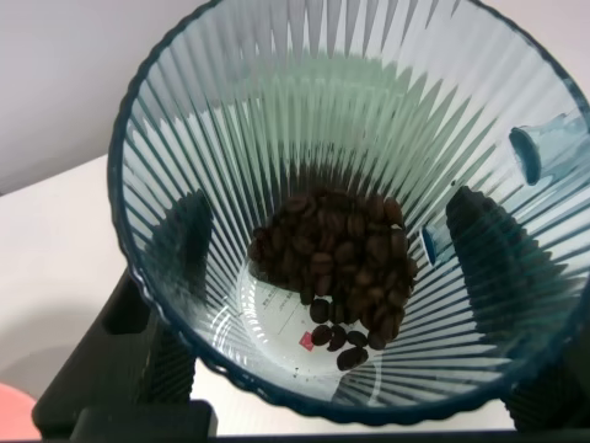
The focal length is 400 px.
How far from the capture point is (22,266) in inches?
12.05

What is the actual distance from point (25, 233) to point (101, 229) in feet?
0.209

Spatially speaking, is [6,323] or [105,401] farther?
[6,323]

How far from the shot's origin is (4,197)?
33.5 centimetres

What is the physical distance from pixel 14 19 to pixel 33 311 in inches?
8.03

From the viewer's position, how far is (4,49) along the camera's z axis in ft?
0.903

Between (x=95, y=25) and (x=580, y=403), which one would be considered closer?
(x=580, y=403)

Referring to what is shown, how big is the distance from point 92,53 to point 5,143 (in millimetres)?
107

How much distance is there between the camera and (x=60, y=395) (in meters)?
0.065

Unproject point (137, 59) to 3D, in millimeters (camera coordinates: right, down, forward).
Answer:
(-132, -135, 330)

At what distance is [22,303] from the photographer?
293 mm

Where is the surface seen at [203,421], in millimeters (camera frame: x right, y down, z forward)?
(-14, 31, 61)

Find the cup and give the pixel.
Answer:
[366,111]

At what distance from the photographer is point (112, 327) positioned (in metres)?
0.077

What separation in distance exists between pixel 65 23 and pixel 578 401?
1.141 ft

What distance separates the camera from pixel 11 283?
0.987 ft

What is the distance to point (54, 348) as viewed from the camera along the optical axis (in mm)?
277
